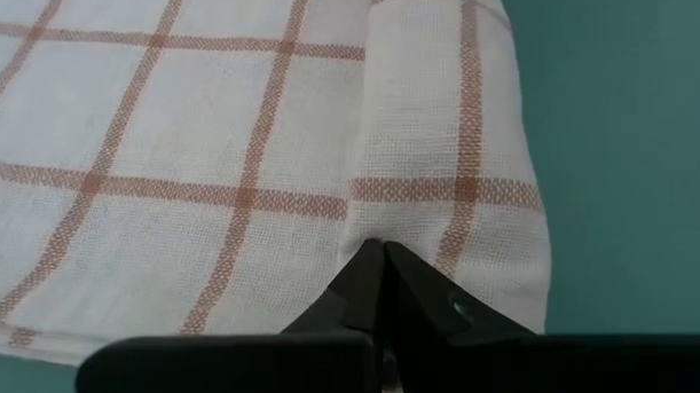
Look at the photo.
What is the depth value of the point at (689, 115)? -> 14.2 cm
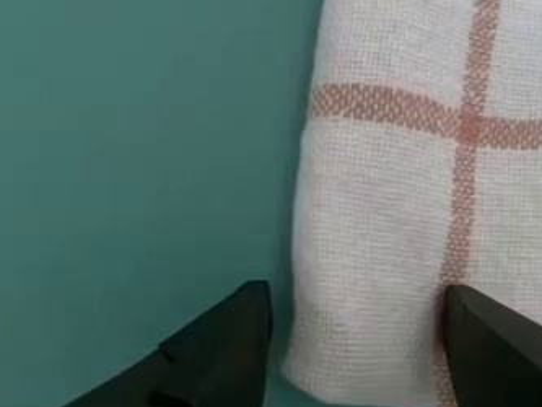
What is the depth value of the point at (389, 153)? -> 10.4 cm
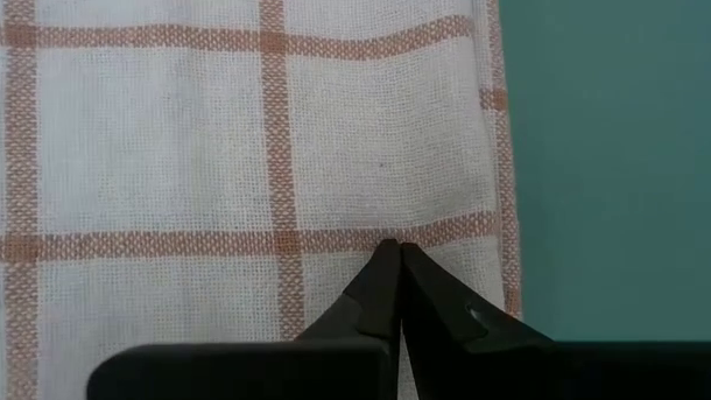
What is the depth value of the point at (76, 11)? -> 11.2 cm
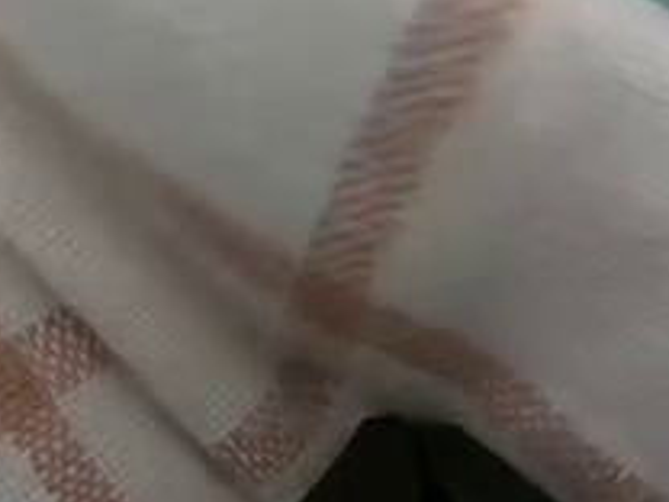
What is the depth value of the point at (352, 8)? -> 10.2 cm
